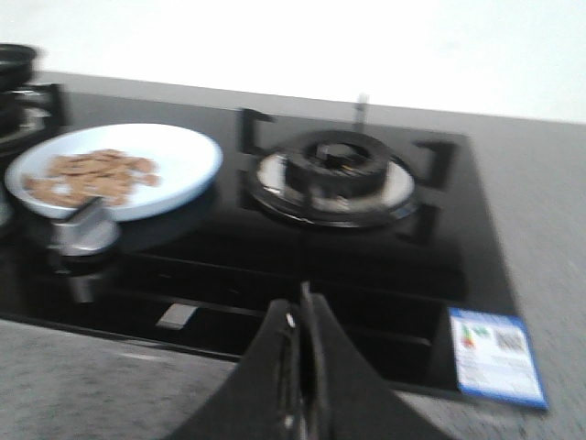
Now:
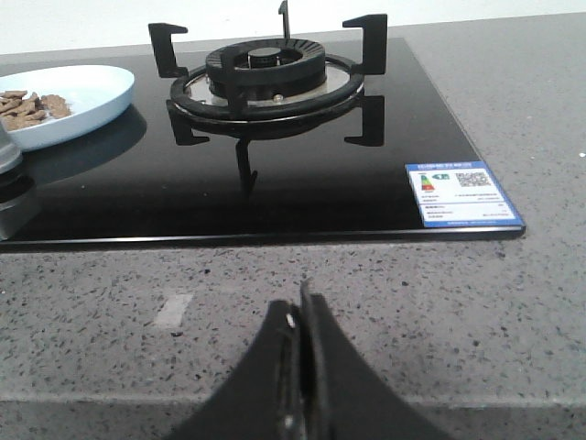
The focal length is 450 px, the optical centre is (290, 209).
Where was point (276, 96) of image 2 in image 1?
[339, 197]
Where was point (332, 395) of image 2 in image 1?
on the gripper
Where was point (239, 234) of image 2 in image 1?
hidden
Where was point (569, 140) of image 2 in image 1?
out of view
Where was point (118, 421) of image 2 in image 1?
out of view
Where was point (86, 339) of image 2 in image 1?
out of view
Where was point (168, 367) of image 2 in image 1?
out of view
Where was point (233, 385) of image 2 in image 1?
on the gripper
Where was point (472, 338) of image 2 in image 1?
out of view
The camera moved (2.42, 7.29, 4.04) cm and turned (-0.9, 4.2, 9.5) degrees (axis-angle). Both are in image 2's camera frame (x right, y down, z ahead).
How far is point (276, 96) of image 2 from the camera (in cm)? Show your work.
Match in image 1: (339, 197)
Lens distortion: small
Without the rotation = (339, 197) rotated by (0.9, -4.2, -9.5) degrees = (303, 185)
Disparity in y = 185 - 96 = 89 px
Pixels from centre = 185 - 209 = -24 px
Depth = (focal length × move down - pixels from centre × move ahead) / disparity = (450 × 7.29 - (-24) × 4.04) / 89 = (3280.5 - (-96.96)) / 89 = 3377.46 / 89 = 37.9 cm
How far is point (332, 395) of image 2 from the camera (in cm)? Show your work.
Match in image 1: it moves with the camera, so can't triangulate
Depth by eye ≈ 7.2 cm
